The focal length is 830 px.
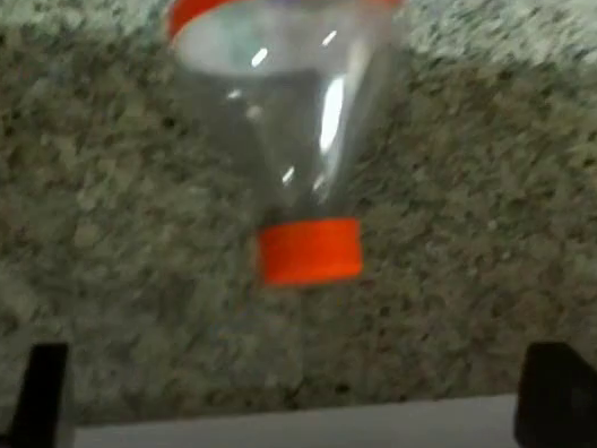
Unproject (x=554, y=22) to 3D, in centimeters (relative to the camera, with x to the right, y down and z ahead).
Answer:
(20.9, -16.8, 76.7)

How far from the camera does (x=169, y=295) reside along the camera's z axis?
55.3cm

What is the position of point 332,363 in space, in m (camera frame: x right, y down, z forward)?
(0.024, 0.101, 0.607)

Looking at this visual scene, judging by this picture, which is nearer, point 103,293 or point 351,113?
point 351,113

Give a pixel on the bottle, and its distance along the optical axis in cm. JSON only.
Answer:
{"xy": [292, 52], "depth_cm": 23.8}

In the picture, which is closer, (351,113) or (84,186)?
(351,113)

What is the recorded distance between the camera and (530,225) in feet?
2.349

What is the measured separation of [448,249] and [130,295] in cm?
26.1

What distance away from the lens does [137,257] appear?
547 millimetres

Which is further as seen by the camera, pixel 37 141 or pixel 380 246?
pixel 380 246

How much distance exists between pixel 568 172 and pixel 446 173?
12.2 centimetres

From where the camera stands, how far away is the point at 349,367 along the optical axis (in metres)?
0.614

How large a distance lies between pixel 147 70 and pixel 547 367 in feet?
1.510

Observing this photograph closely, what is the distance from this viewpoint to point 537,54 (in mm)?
751

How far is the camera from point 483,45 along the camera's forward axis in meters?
0.725

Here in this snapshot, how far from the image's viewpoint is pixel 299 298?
23.70 inches

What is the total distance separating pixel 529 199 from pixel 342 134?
0.497m

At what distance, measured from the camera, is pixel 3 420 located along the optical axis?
1.596ft
